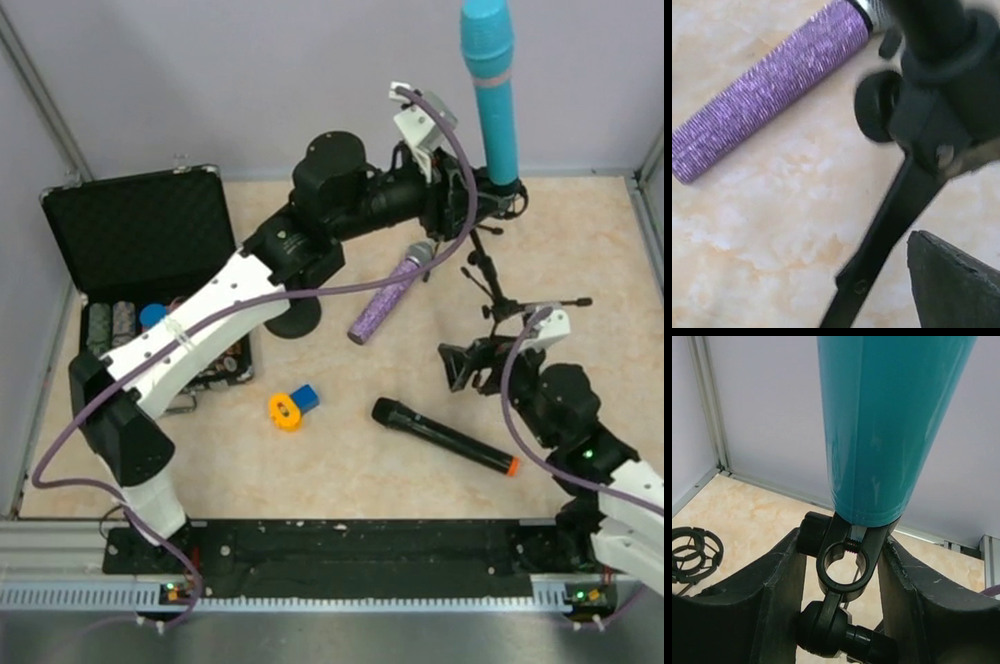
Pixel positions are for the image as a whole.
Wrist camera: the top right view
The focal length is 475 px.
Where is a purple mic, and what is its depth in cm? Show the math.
Pixel: (773, 85)
Edges: (758, 62), (793, 103)
Apparent span = √((793 − 758)² + (103 − 62)²) = 54 px
Real span ≈ 4.1 cm
Depth = focal length × real span / apparent span = 475 × 4.1 / 54 = 36.1 cm
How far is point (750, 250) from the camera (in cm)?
32.3
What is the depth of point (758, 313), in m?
0.298
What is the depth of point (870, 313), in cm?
27.6
